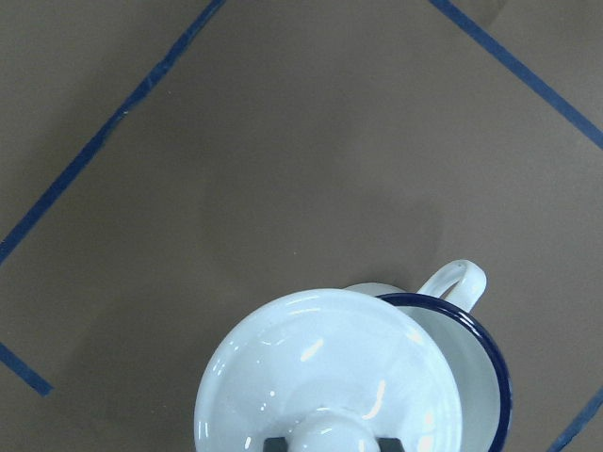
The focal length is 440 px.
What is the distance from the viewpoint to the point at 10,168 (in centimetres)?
31.5

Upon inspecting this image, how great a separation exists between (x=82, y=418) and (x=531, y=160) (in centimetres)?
37.3

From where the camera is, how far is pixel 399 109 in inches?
12.42

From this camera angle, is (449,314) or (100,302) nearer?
(449,314)

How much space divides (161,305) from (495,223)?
0.25m

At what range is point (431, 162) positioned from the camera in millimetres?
315

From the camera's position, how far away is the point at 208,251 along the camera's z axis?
0.32 meters

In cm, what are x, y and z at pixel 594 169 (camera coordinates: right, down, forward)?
(21.2, -4.2, 31.5)

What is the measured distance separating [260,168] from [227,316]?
0.11 m

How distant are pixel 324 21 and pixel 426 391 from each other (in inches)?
10.22

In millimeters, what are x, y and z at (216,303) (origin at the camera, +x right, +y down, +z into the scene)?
(-61, 55, 314)

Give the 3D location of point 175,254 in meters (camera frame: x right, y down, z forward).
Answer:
(-0.090, 0.019, 0.314)

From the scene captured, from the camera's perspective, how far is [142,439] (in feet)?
1.02

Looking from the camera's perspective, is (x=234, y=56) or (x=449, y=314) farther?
(x=234, y=56)

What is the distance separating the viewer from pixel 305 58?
0.32 m

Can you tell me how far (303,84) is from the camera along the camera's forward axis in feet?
1.04

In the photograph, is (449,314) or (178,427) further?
(178,427)

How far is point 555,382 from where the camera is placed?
31.5cm

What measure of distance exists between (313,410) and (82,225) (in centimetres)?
23.2

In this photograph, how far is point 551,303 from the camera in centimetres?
31.5
